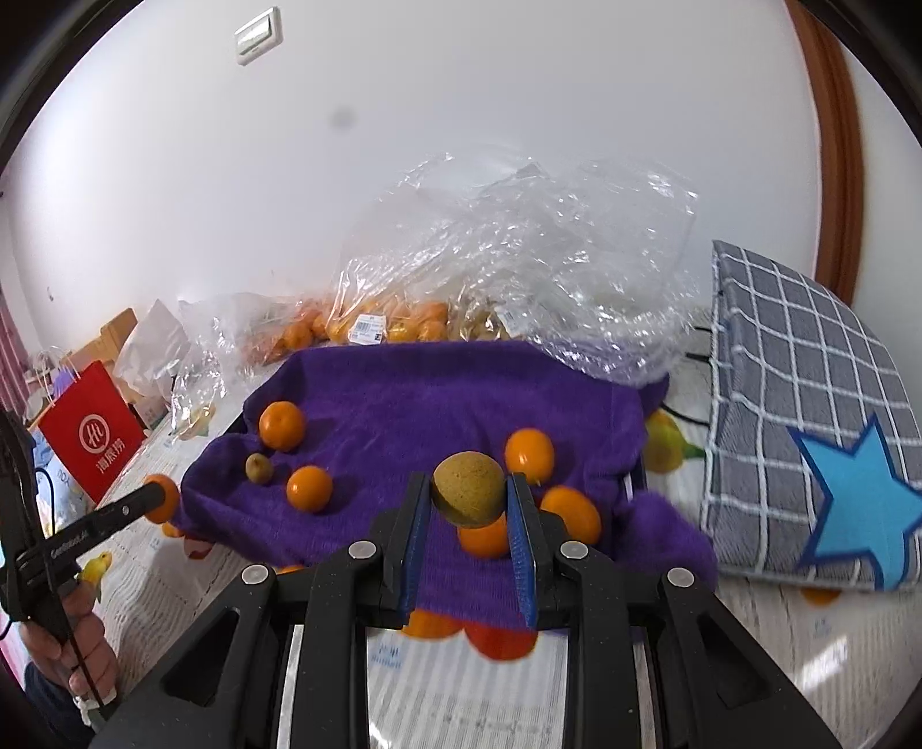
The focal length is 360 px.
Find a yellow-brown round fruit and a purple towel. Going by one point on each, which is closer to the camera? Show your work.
Yellow-brown round fruit: at (468, 482), depth ≈ 11.2 cm
Purple towel: at (389, 412), depth ≈ 30.4 cm
Depths: 11.2 < 30.4
Closer: yellow-brown round fruit
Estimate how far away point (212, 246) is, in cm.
49.9
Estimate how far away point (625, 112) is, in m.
0.29
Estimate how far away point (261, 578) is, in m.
0.06
